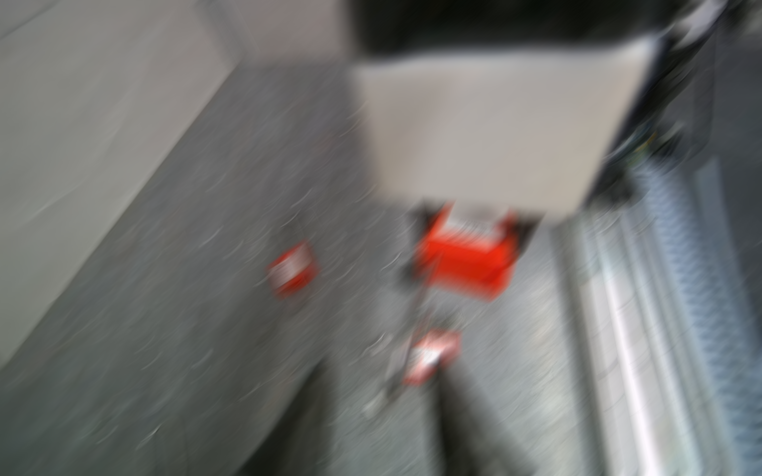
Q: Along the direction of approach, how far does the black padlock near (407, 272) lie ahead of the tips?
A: 20.6 centimeters
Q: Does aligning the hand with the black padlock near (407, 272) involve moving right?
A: yes
